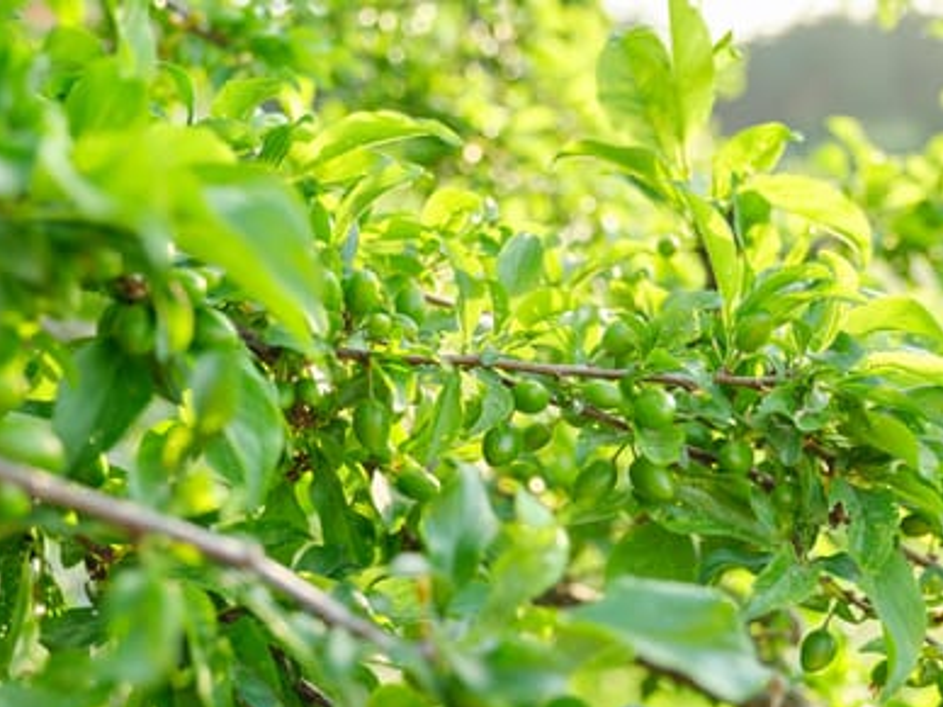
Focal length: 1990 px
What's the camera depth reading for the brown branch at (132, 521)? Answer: Roughly 52.2 centimetres
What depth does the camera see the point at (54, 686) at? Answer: Roughly 59.6 centimetres
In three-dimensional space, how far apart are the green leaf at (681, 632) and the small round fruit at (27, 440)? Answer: Roughly 18.9 centimetres
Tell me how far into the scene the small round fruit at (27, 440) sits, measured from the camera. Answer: Roughly 55.3 centimetres
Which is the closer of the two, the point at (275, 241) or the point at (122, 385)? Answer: The point at (275, 241)
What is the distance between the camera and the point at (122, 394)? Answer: Roughly 62.4 centimetres
